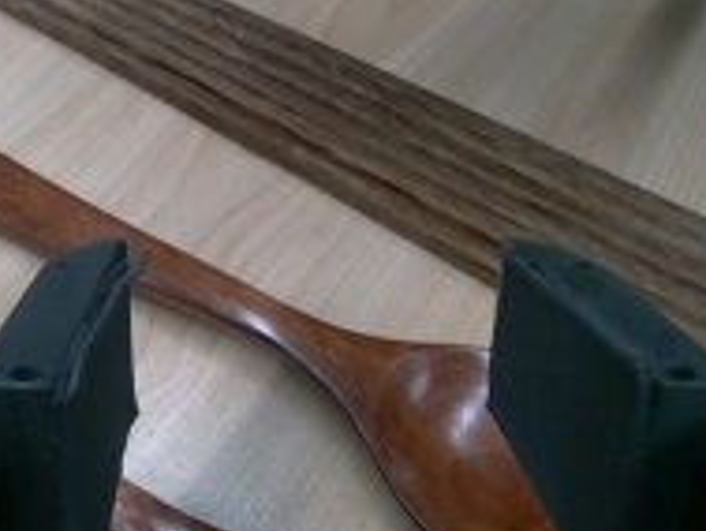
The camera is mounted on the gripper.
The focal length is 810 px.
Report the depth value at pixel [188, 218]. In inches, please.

Looks like 6.7in.

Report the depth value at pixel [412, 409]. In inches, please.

Looks like 5.5in.

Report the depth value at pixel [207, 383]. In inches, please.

Looks like 5.9in.

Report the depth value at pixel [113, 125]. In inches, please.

Looks like 7.1in.

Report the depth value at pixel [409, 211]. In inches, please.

Looks like 7.0in.

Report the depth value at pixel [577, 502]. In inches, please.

Looks like 3.4in.

